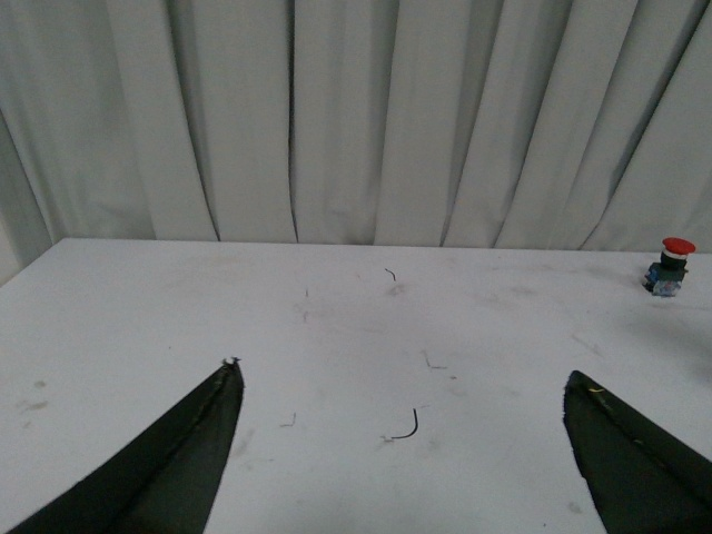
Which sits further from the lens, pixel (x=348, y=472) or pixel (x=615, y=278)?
pixel (x=615, y=278)
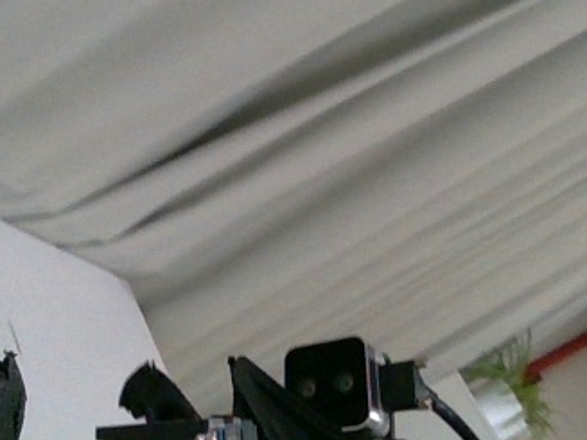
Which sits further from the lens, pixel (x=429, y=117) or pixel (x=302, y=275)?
pixel (x=302, y=275)
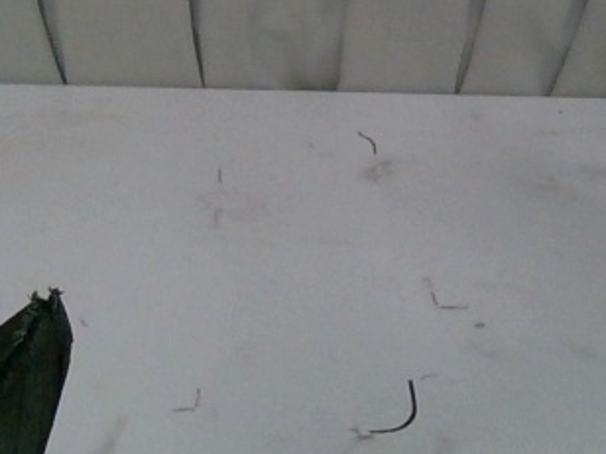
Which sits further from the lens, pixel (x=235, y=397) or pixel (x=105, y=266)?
pixel (x=105, y=266)
